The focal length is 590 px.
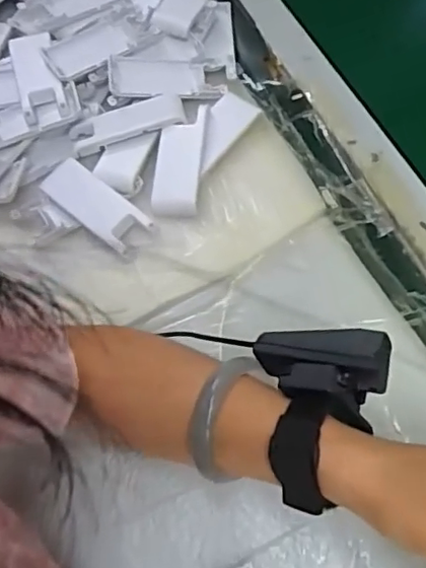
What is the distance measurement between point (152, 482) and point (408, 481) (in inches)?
8.22

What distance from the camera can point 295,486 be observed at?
0.303 m

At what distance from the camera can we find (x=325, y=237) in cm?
47.9

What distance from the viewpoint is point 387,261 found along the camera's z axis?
0.480m

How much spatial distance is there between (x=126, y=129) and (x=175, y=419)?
0.269 metres

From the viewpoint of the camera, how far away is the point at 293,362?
0.321 meters

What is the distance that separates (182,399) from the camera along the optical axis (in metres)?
0.350

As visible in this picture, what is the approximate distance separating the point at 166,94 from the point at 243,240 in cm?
15.7

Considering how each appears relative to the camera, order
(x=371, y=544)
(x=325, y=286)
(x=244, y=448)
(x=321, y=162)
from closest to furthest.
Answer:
(x=244, y=448) < (x=371, y=544) < (x=325, y=286) < (x=321, y=162)

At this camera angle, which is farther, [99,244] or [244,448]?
[99,244]

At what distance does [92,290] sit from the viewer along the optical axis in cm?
47.5

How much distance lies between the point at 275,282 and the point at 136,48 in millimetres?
251

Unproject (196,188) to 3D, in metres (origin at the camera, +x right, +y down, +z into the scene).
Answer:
(-0.014, -0.081, 0.495)

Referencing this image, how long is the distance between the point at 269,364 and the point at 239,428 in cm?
4.2

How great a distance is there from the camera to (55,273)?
476 mm

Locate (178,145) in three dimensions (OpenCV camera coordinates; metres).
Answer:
(-0.030, -0.118, 0.500)

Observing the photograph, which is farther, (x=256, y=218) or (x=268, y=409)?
(x=256, y=218)

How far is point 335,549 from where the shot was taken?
1.286 feet

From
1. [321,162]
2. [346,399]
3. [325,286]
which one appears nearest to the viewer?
[346,399]

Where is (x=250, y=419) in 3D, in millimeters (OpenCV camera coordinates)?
(21, 76, 340)

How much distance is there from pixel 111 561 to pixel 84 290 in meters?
0.193

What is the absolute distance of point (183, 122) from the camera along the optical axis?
0.501 m

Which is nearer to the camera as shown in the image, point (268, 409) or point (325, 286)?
point (268, 409)
